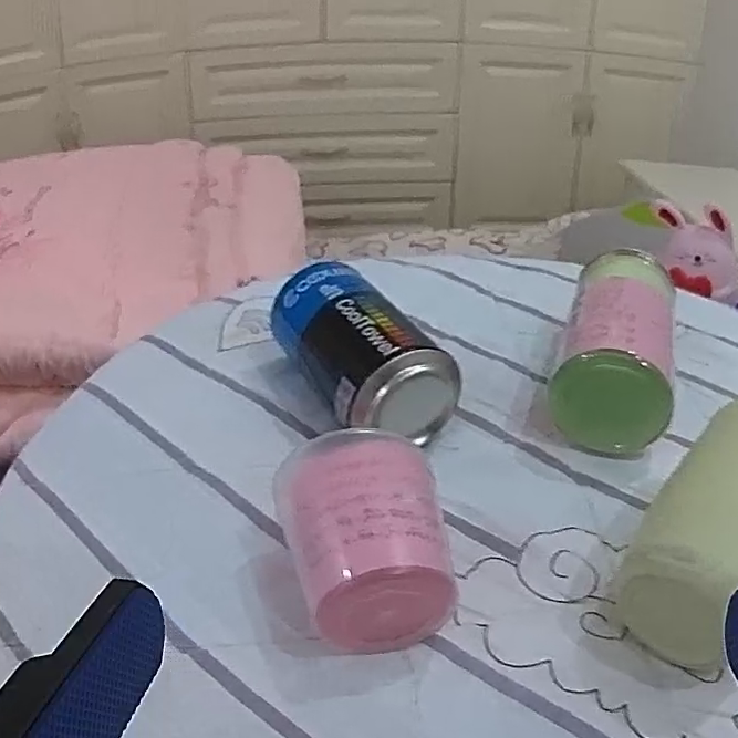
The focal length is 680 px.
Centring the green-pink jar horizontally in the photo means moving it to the left.
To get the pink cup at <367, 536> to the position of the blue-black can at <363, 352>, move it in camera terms 1.1 centimetres left, 6.8 centimetres up and 9.2 centimetres forward.
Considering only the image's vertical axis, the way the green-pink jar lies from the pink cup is up.
